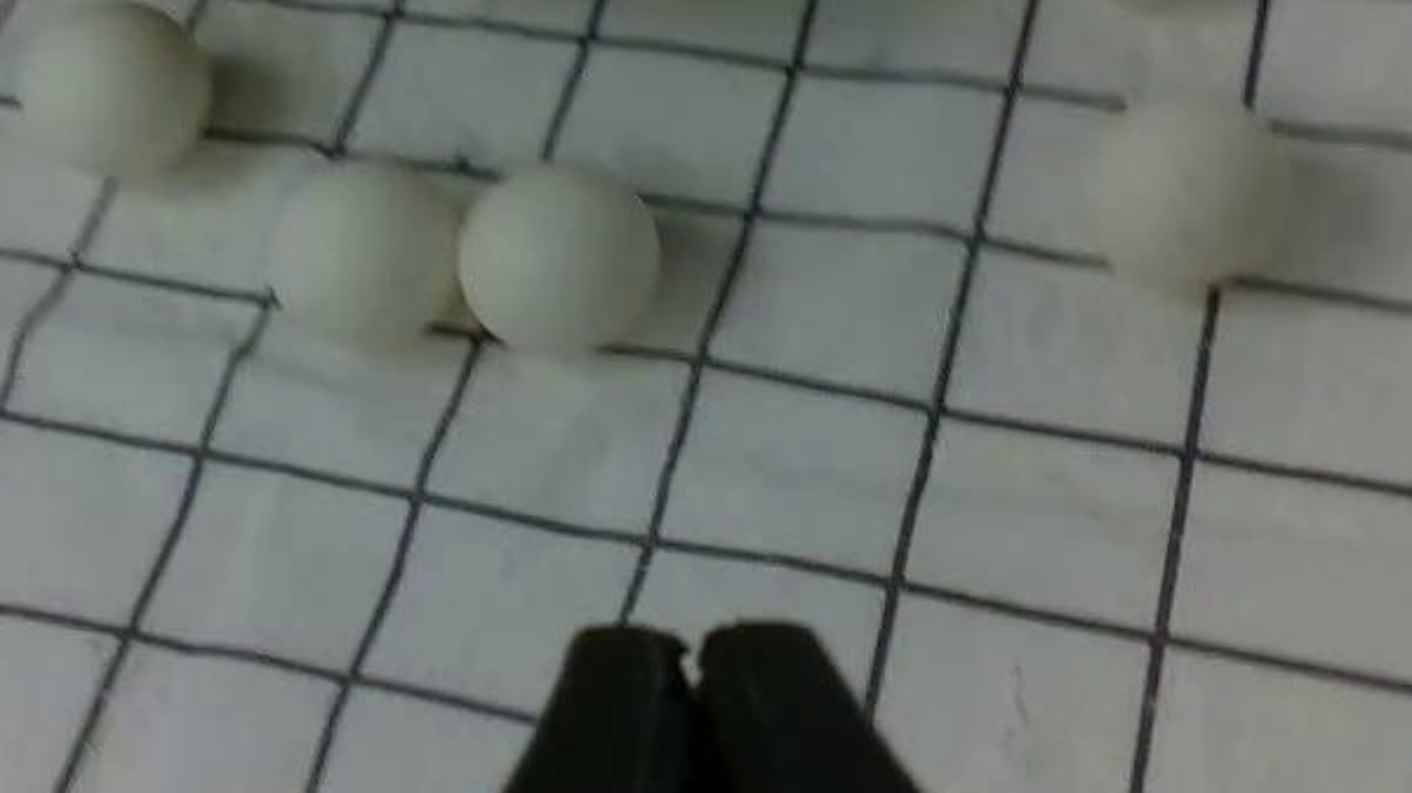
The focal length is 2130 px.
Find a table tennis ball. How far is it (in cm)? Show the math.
Location: (116, 90)
Edges: (22, 58), (209, 120)
Apparent size = √((209 - 22)² + (120 - 58)²) = 197 px
Real size ≈ 4.1 cm
Depth = focal length × real size / apparent size = 2130 × 4.1 / 197 = 44.3 cm
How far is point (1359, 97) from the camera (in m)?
0.446
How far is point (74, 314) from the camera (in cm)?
46.1
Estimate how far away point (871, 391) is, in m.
0.422
